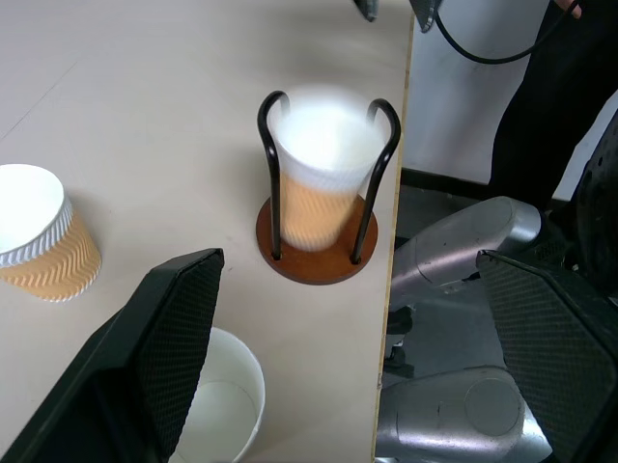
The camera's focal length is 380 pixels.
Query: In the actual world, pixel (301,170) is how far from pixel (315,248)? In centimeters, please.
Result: 9.2cm
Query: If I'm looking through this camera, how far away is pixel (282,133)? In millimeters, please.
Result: 246mm
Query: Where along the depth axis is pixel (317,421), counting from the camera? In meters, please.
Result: 0.252m
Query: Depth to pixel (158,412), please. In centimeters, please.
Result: 6.6cm
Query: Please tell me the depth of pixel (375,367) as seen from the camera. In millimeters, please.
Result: 272mm
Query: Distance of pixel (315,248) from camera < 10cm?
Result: no
